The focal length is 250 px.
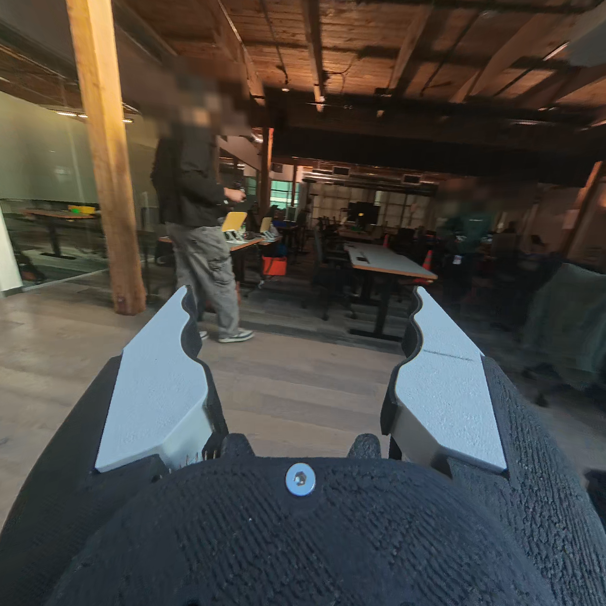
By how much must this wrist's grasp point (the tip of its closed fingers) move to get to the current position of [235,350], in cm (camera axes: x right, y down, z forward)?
(-55.1, 40.2, 193.8)

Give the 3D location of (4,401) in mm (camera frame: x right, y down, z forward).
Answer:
(-1591, 528, 1357)

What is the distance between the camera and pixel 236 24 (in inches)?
139.10

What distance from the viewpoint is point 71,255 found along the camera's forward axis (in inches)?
166.04

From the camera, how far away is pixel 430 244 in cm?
382.4

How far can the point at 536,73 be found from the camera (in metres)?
3.76

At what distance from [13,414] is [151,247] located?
255.2 cm

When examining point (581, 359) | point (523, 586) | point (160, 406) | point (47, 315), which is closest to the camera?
point (523, 586)

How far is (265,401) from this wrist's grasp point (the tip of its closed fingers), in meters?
1.58

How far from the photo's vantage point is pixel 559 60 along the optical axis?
3.44m

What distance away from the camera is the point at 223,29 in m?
3.40

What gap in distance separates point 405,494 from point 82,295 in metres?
3.63

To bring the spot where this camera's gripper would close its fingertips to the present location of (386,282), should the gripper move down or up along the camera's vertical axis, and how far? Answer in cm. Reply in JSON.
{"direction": "up", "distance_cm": 18.4}

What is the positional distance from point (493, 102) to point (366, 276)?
4468mm

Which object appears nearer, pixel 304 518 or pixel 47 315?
pixel 304 518

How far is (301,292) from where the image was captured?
3.85 m

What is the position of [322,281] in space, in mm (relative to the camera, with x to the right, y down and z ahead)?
(219, -252, 2918)

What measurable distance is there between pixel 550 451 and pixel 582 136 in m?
7.20

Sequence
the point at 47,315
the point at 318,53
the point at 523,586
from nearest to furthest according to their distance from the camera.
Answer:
the point at 523,586, the point at 47,315, the point at 318,53

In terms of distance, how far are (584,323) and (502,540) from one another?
7.485 ft

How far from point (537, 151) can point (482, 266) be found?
2.47 metres

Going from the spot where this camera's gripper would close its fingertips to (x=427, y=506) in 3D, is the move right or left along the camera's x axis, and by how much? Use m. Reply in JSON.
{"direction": "right", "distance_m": 0.023}

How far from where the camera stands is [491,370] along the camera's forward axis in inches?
3.08

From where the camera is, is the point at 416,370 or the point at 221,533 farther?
the point at 416,370

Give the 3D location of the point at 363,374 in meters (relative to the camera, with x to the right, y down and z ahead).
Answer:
(0.468, 0.554, 1.970)

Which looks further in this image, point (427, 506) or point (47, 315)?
point (47, 315)

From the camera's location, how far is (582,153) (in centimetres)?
454.4
